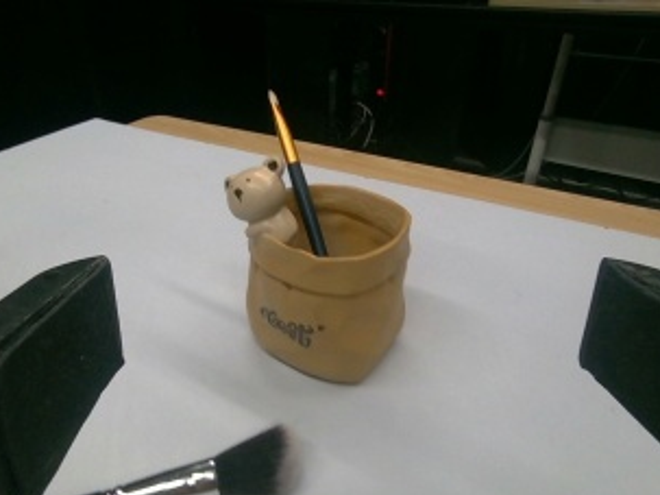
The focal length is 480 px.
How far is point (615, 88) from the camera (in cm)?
141.6
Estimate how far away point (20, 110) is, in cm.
118.9
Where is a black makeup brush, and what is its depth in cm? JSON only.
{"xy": [251, 472], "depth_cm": 18.7}
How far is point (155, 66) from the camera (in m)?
1.475
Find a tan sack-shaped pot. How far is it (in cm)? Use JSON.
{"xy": [325, 299], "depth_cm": 20.9}
